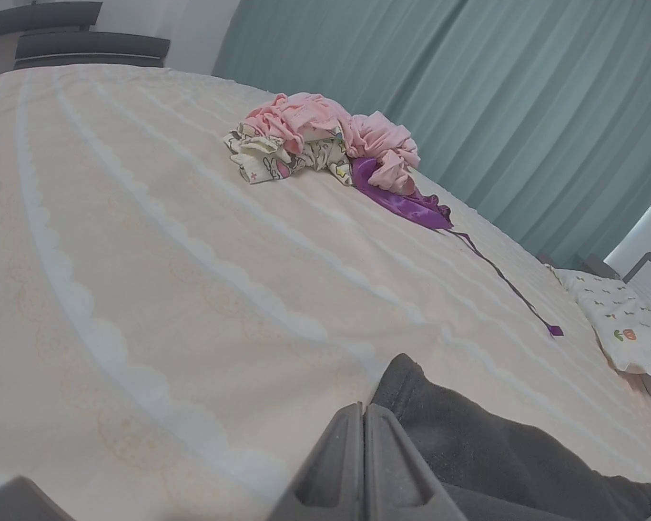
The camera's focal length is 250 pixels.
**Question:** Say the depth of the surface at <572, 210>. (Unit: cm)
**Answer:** 101.1 cm

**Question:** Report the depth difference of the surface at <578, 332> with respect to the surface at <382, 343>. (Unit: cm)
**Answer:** 24.7 cm

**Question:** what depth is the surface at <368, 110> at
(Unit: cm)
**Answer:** 137.6 cm

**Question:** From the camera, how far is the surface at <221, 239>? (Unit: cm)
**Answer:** 17.1 cm

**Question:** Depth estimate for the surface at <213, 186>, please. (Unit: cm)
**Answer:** 22.3 cm

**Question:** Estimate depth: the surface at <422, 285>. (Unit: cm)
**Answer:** 23.0 cm

